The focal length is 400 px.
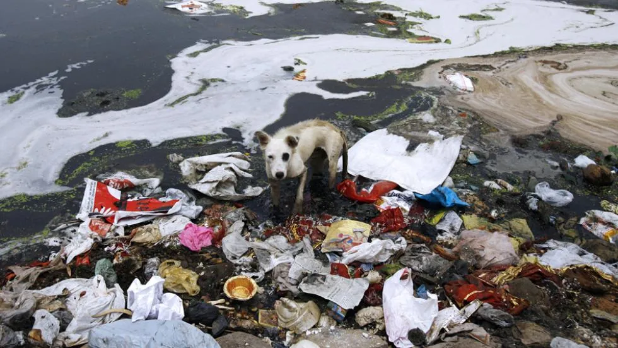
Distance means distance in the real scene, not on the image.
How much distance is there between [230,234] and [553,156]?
19.6 ft

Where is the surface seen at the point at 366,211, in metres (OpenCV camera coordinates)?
(0.81, 0.54, 5.68)

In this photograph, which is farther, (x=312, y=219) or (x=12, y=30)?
(x=12, y=30)

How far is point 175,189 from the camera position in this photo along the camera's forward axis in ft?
19.2

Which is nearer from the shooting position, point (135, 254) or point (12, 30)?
point (135, 254)

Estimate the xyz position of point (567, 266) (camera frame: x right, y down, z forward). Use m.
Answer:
(3.01, 1.07, 4.63)

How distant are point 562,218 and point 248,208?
4490 mm

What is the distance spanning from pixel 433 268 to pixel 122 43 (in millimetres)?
10088

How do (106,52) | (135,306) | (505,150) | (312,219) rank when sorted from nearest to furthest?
(135,306), (312,219), (505,150), (106,52)

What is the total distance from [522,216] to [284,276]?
3601 mm

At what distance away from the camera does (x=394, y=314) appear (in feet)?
12.6

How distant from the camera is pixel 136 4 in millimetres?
13711

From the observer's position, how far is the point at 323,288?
4203 millimetres

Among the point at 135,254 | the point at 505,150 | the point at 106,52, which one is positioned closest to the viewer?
the point at 135,254

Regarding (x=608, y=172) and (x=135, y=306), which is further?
(x=608, y=172)

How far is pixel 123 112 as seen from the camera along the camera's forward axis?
7.93m

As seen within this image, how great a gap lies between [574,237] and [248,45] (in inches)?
353

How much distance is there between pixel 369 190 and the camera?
6.14 m

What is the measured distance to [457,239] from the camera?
5.24 meters

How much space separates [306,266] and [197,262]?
4.24 feet

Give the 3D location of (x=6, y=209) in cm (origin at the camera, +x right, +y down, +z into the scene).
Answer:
(-417, 49, 550)

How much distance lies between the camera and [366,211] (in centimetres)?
568

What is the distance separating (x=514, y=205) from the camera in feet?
19.5
